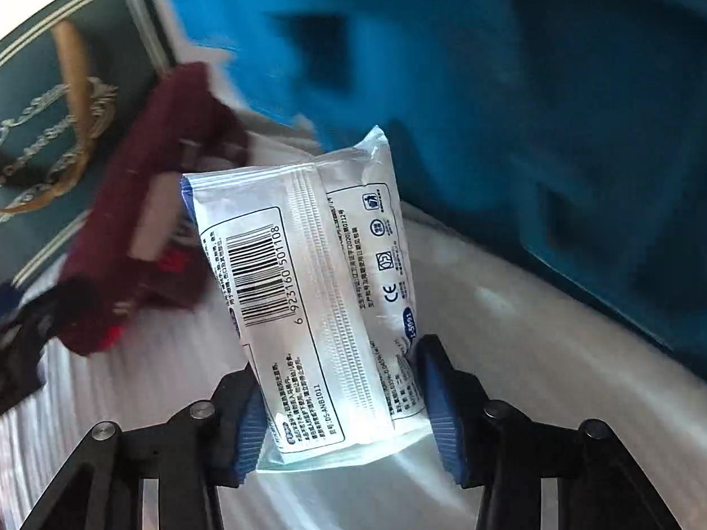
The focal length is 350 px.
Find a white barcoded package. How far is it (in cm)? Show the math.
Pixel: (304, 244)
Edge pixels: (236, 328), (412, 284)
Span in the image = √((412 - 236)² + (328 - 284)²) = 181 px
Actual span ≈ 5.3 cm
Distance = focal length · actual span / span in the image = 350 · 5.3 / 181 = 10.2 cm
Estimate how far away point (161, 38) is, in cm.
18.8
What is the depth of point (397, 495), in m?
0.085
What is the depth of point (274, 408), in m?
0.091
